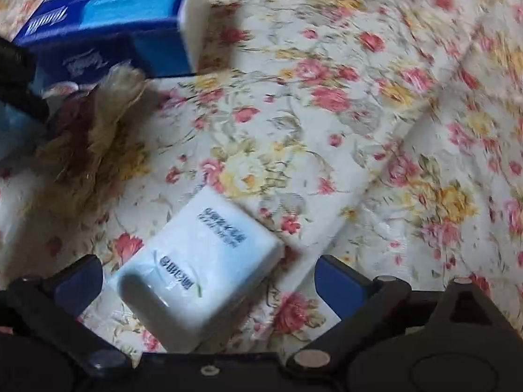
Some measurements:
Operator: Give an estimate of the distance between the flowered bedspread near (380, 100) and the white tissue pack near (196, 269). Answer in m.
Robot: 0.166
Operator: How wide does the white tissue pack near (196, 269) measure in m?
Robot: 0.067
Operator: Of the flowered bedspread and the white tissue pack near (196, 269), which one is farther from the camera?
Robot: flowered bedspread
